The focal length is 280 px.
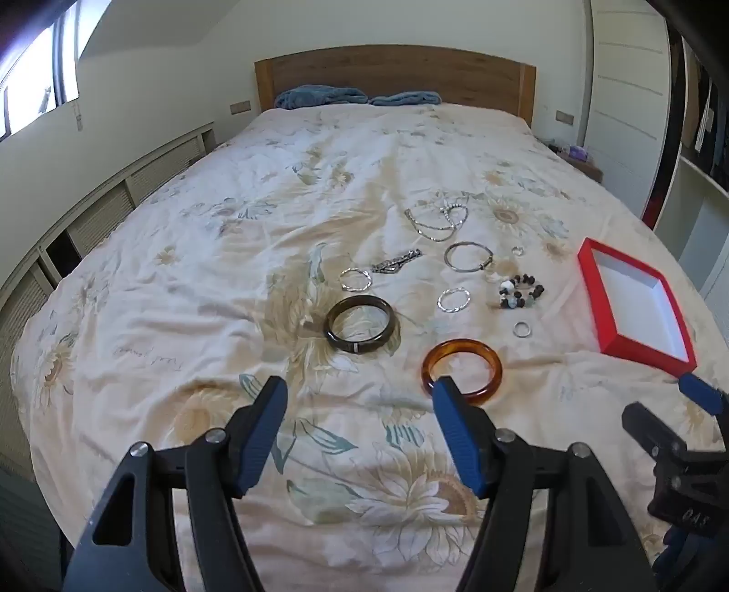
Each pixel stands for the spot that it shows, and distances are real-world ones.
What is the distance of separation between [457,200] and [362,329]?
13.09 inches

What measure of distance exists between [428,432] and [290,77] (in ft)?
6.643

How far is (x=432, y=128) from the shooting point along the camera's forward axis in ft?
3.102

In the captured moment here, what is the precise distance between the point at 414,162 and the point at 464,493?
0.678m

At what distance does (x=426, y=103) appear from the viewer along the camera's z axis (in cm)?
114.2

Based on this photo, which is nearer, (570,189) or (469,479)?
(469,479)

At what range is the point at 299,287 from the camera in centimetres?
32.0

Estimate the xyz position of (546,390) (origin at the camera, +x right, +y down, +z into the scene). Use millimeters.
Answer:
(181, 82, 222)

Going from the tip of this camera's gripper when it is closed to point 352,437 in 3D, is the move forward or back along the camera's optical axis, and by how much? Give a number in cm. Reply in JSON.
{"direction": "forward", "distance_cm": 7.5}

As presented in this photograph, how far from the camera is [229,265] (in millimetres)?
348

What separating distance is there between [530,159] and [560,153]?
3.417 feet

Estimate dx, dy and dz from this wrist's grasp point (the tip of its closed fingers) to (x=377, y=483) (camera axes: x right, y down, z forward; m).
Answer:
(0.012, 0.091, 0.040)

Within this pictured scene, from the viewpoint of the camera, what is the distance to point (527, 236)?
1.285 ft

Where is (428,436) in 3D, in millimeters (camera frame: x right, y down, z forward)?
(54, 103, 201)

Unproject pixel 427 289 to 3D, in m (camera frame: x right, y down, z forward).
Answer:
(0.079, -0.021, 0.327)

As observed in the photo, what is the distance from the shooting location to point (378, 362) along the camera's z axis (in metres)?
0.256

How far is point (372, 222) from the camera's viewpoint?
0.425m

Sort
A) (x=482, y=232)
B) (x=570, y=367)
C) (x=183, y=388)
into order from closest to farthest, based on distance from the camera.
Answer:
(x=183, y=388) → (x=570, y=367) → (x=482, y=232)

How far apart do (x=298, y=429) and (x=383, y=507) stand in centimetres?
9.4

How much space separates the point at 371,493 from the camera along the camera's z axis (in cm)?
16.7

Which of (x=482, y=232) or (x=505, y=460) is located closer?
(x=505, y=460)

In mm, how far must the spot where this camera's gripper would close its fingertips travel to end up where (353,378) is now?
117

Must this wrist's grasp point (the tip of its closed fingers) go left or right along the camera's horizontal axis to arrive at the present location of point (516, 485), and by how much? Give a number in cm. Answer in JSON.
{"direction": "right", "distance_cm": 4.0}

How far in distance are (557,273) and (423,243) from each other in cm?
20.8

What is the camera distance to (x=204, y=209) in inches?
20.72

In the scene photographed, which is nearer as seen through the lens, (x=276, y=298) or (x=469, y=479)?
(x=469, y=479)

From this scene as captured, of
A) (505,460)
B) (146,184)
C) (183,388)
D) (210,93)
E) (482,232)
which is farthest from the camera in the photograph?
(210,93)
